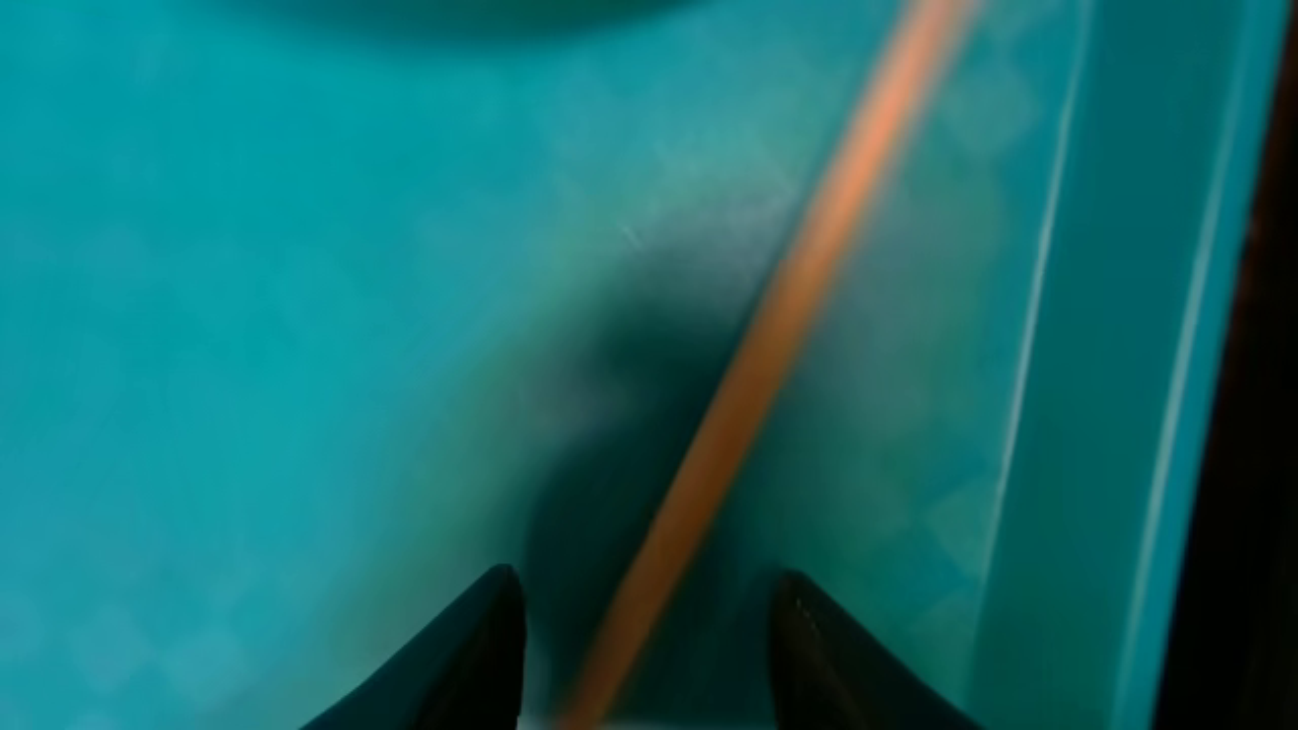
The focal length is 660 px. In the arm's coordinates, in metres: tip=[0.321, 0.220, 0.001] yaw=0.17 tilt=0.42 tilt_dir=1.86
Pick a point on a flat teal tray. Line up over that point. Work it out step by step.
Flat teal tray: at (244, 305)
Where the gripper would land: (644, 590)
Gap right in the image ≈ -0.065 m
Gap up in the image ≈ 0.044 m
Image right, in the arm's axes = (cos(yaw), sin(yaw)) = (cos(0.17), sin(0.17)) = (0.986, 0.169)
Image up, in the arm's axes = (-sin(yaw), cos(yaw)) = (-0.169, 0.986)
Move = gap right * image right + gap up * image up = -0.065 * (0.986, 0.169) + 0.044 * (-0.169, 0.986) = (-0.072, 0.032) m
New position = tip + move = (0.321, 0.220) + (-0.072, 0.032) = (0.249, 0.252) m
Distance to move = sqrt((-0.072)^2 + 0.032^2) = 0.079 m
Lined up before moving (within 0.02 m)? 0.079 >= 0.02, so no
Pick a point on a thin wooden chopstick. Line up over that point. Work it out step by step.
Thin wooden chopstick: at (769, 347)
Where the gripper would land: (644, 590)
Gap right in the image ≈ 0.020 m
Gap up in the image ≈ 0.037 m
Image right, in the arm's axes = (cos(yaw), sin(yaw)) = (cos(0.17), sin(0.17)) = (0.986, 0.169)
Image up, in the arm's axes = (-sin(yaw), cos(yaw)) = (-0.169, 0.986)
Move = gap right * image right + gap up * image up = 0.020 * (0.986, 0.169) + 0.037 * (-0.169, 0.986) = (0.013, 0.040) m
New position = tip + move = (0.321, 0.220) + (0.013, 0.040) = (0.334, 0.260) m
Distance to move = sqrt(0.013^2 + 0.040^2) = 0.042 m
Lined up before moving (within 0.02 m)? 0.042 >= 0.02, so no
